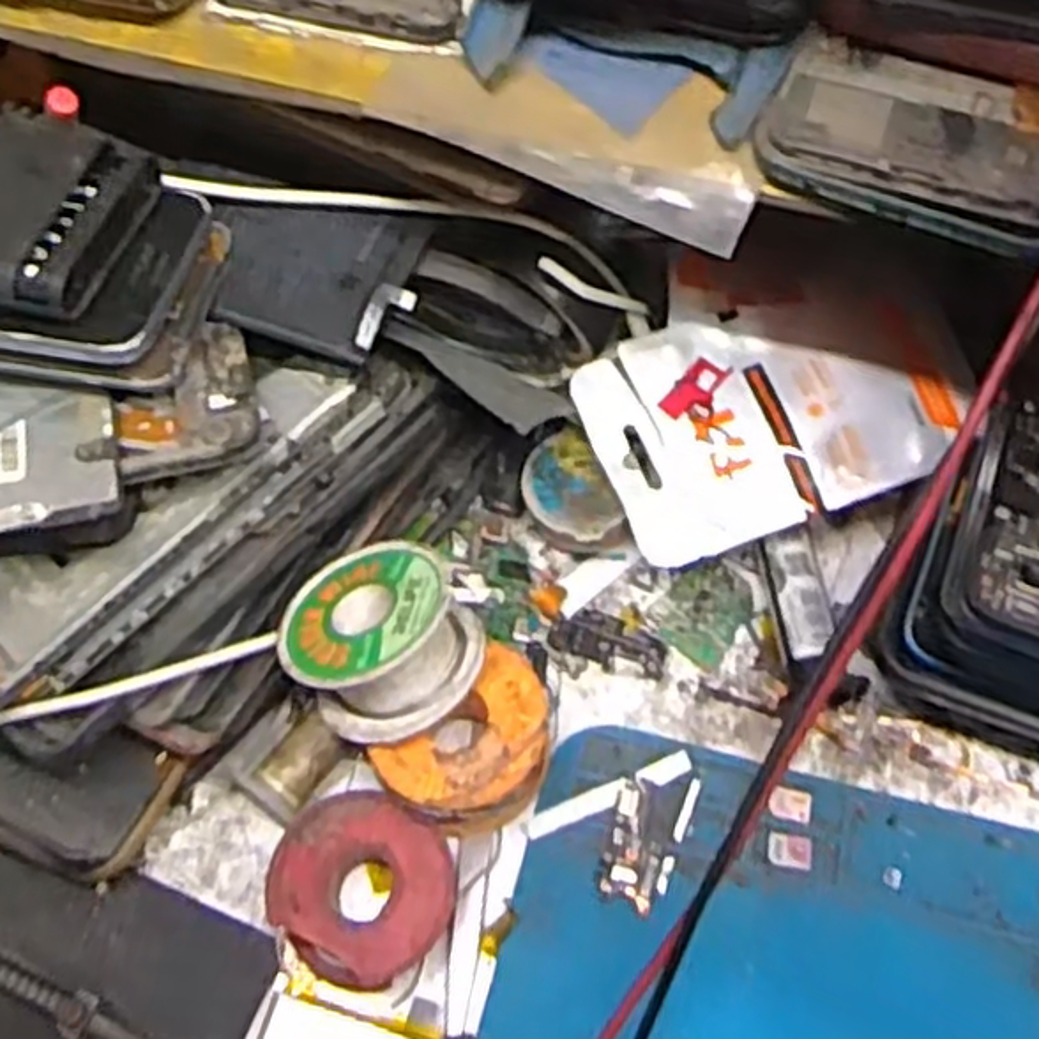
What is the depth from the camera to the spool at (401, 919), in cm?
32.1
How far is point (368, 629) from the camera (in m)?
0.312
